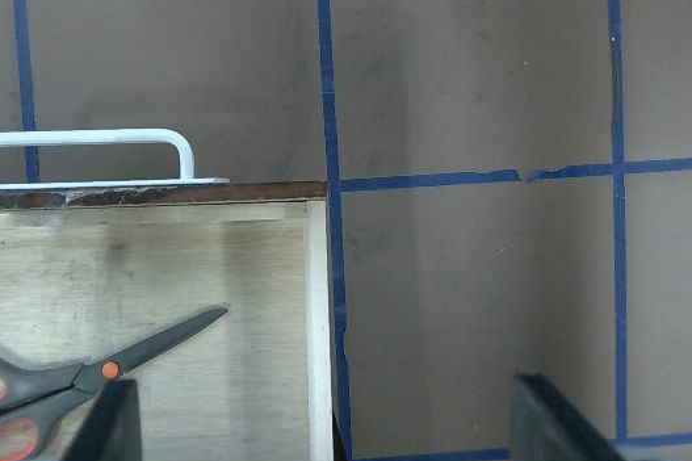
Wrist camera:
The fingertips will meet the scissors at (16, 415) after a gripper-frame move of 172mm to the left, 115mm down and 206mm forward.
The Euclidean distance from the gripper fingertips to the handle at (7, 385) is 291mm.
